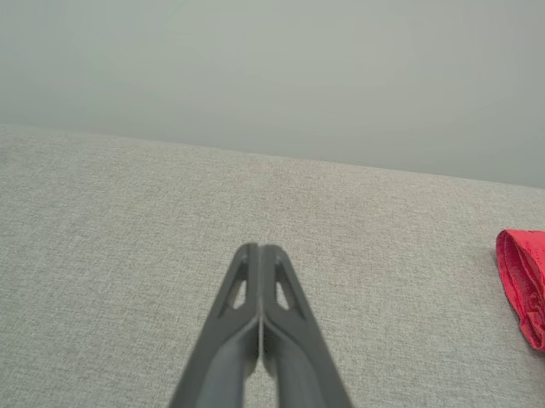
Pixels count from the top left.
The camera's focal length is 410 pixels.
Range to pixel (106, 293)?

265 millimetres

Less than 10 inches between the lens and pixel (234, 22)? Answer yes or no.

no

